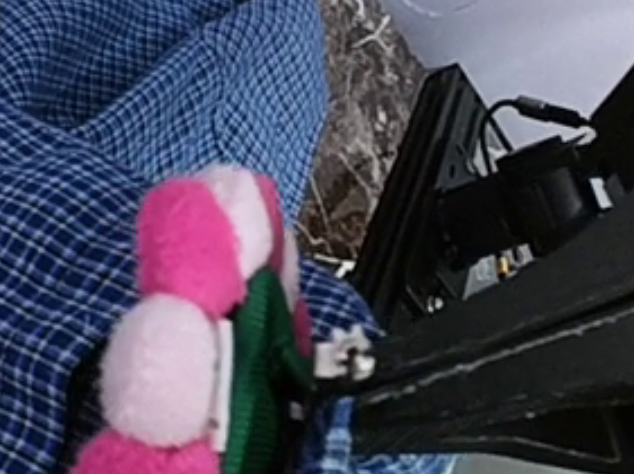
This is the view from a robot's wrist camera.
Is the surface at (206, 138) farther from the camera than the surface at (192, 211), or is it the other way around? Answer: the surface at (206, 138)
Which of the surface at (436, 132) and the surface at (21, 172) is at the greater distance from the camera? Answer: the surface at (436, 132)
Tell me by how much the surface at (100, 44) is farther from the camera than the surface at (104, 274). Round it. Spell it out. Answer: seventeen centimetres
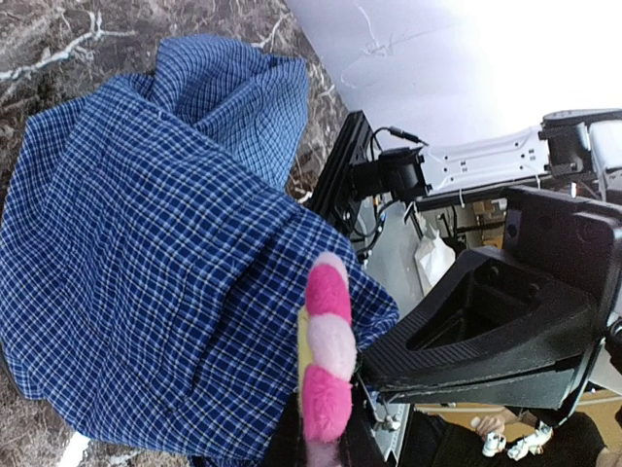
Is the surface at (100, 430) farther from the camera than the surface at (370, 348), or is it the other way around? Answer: the surface at (100, 430)
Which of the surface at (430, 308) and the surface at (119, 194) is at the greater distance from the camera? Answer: the surface at (119, 194)
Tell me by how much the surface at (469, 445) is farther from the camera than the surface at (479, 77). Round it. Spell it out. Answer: eighteen centimetres
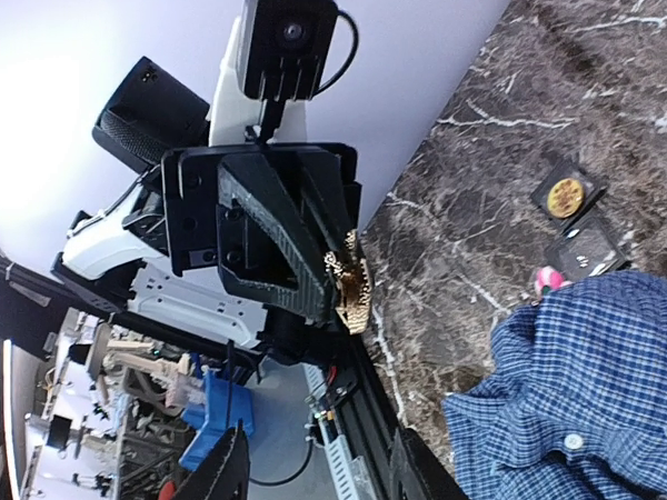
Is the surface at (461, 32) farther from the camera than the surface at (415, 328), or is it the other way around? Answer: the surface at (461, 32)
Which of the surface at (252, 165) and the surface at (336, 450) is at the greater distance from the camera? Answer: the surface at (336, 450)
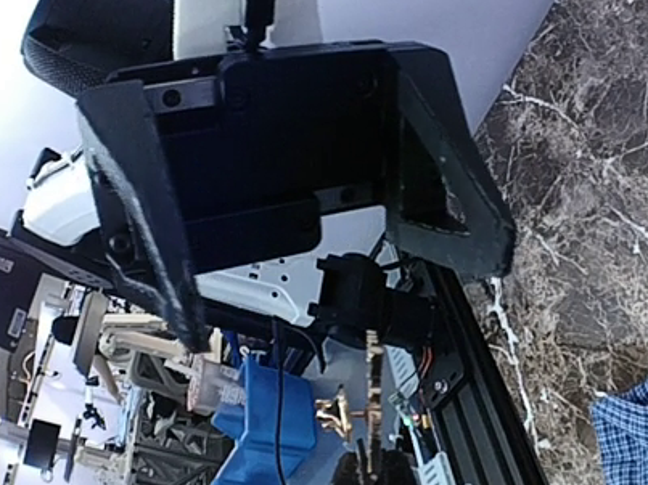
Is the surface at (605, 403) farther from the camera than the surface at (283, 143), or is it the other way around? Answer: the surface at (605, 403)
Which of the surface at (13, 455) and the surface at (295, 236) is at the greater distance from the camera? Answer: the surface at (13, 455)
